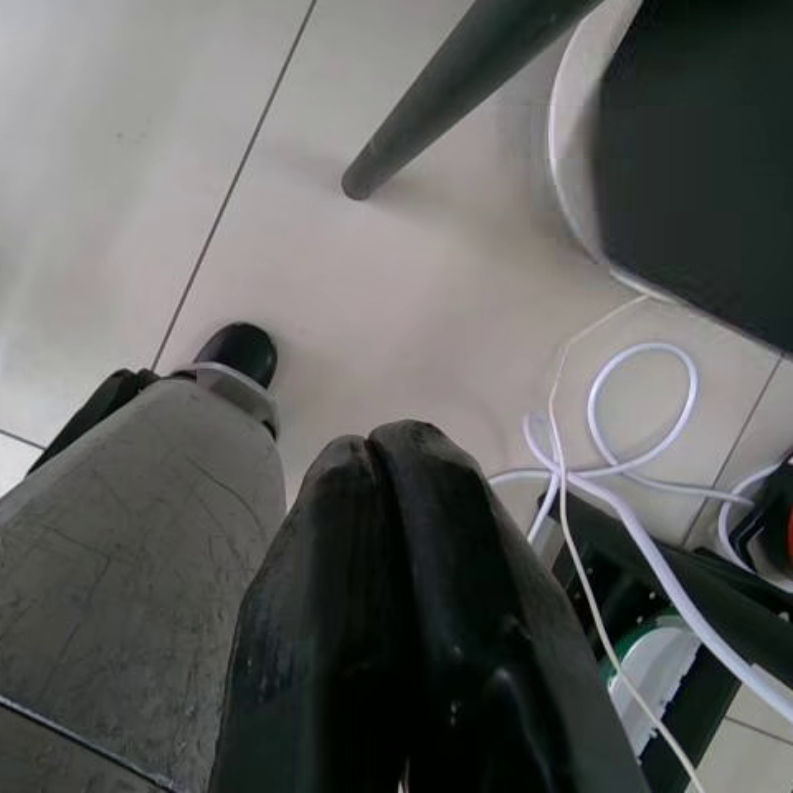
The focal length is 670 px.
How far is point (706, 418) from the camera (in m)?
0.72
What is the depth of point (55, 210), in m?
0.59
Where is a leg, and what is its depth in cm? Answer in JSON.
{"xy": [501, 33], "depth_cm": 21.0}
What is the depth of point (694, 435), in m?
0.71
